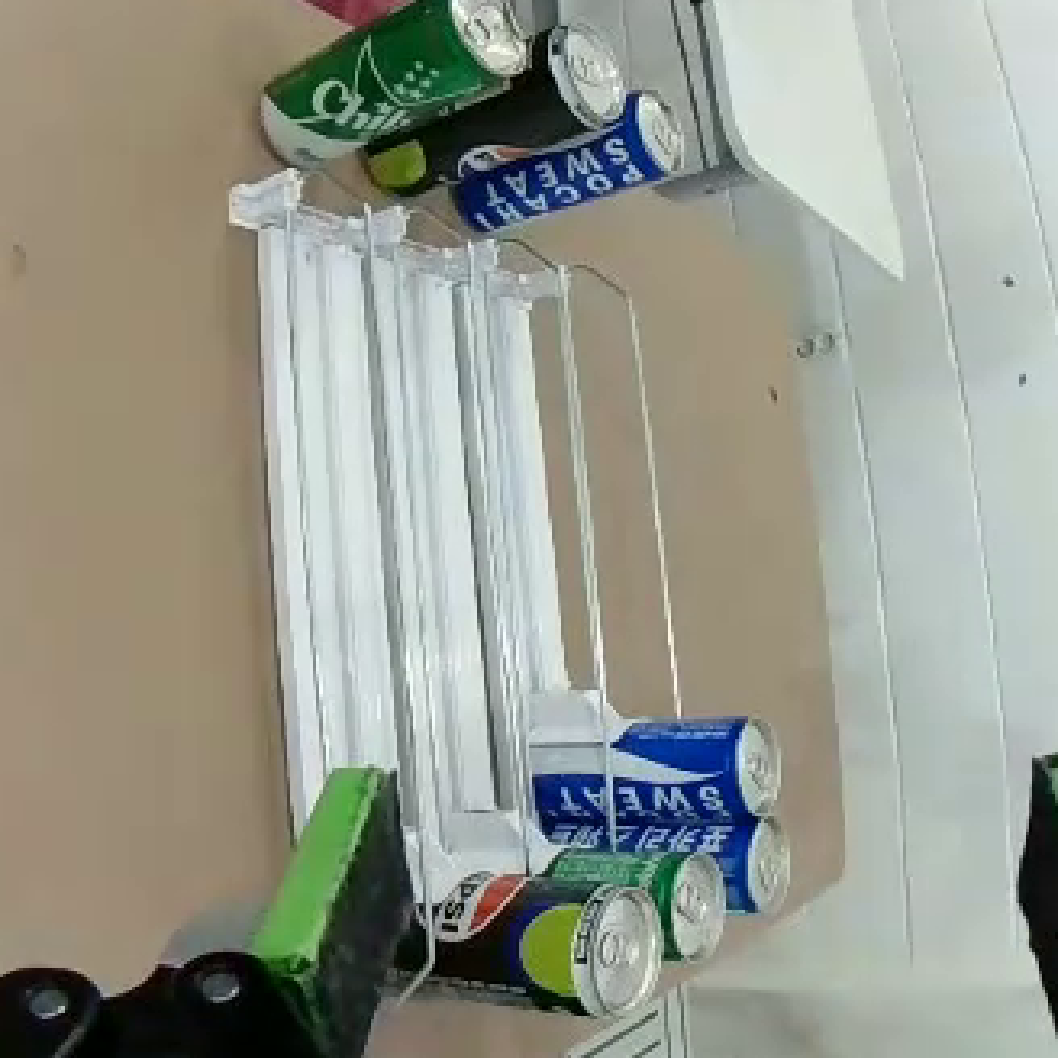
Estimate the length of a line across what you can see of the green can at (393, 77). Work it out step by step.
True size ≈ 5.3 cm
Opposite edges: (363, 25), (420, 123)
Apparent size = √((420 - 363)² + (123 - 25)²) = 113 px
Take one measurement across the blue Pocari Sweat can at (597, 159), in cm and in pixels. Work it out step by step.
True size ≈ 13.7 cm
Opposite edges: (467, 224), (676, 121)
Apparent size = √((676 - 467)² + (224 - 121)²) = 233 px
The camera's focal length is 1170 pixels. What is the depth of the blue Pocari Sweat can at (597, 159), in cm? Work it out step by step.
Depth = focal length × true size / apparent size = 1170 × 13.7 / 233 = 68.8 cm
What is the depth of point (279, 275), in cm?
53.7
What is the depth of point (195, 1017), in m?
0.095
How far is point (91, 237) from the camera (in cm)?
46.1
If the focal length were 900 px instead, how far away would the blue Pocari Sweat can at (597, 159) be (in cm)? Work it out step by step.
Depth = focal length × true size / apparent size = 900 × 13.7 / 233 = 52.9 cm
